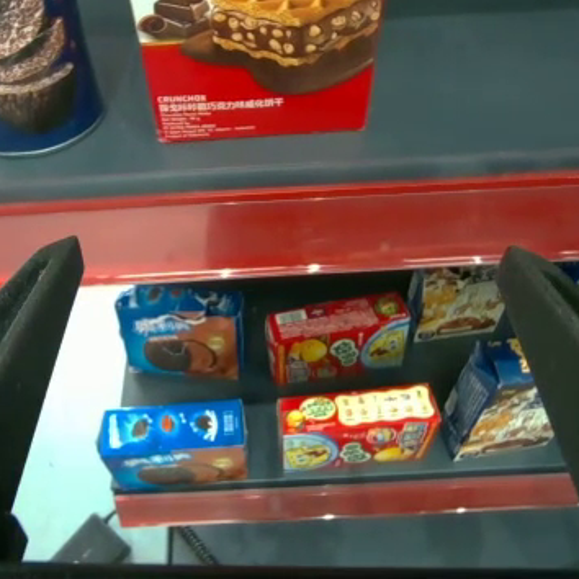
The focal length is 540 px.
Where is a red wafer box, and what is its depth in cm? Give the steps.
Position in the image: (336, 339)
Endpoints: (269, 350), (408, 328)
Size in pixels = sqrt((408 - 269)**2 + (350 - 328)**2) = 141 px
Physical size ~ 15.1 cm
Distance from the camera = focal length * physical size / size in pixels = 540 * 15.1 / 141 = 57.8 cm
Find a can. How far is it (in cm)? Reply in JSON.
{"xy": [2, 36], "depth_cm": 21.2}
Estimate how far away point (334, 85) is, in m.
0.23
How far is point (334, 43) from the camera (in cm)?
21.8
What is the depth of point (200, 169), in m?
0.24
